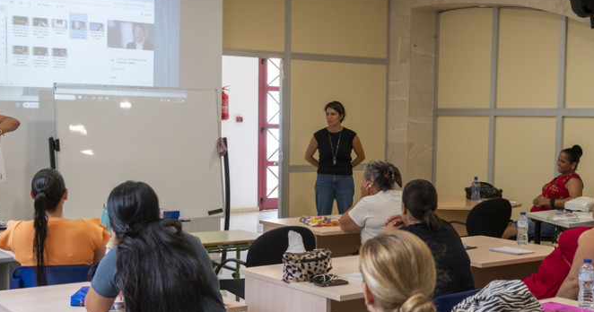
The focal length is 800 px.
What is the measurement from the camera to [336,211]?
9.31 metres

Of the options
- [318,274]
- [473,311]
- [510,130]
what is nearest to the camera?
[473,311]

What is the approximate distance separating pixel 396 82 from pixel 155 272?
7290mm

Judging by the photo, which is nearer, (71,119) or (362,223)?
(362,223)

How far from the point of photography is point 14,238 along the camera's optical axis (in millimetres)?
4269

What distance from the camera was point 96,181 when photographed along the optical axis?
298 inches

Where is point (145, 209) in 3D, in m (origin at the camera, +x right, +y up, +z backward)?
(-0.56, -0.20, -3.03)

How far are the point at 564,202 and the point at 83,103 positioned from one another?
14.8 ft

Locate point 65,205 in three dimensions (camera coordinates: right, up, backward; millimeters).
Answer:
(-2074, -453, -7410)

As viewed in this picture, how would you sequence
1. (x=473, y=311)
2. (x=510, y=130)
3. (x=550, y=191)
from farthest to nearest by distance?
(x=510, y=130) > (x=550, y=191) > (x=473, y=311)

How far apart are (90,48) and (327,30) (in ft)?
9.34

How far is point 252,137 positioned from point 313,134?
328cm

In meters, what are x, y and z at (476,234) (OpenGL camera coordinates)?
(1.50, -0.66, -6.59)

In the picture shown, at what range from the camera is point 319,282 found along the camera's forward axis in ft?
12.8

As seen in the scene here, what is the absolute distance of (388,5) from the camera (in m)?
9.92

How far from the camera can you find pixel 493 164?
9234mm

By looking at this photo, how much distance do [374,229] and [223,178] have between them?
11.1 ft

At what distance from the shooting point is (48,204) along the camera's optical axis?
412 centimetres

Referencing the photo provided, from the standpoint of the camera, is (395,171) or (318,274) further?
(395,171)

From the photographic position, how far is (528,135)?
880 centimetres

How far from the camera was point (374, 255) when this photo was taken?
205cm

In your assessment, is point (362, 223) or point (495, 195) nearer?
point (362, 223)

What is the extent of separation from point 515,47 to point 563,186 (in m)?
2.22
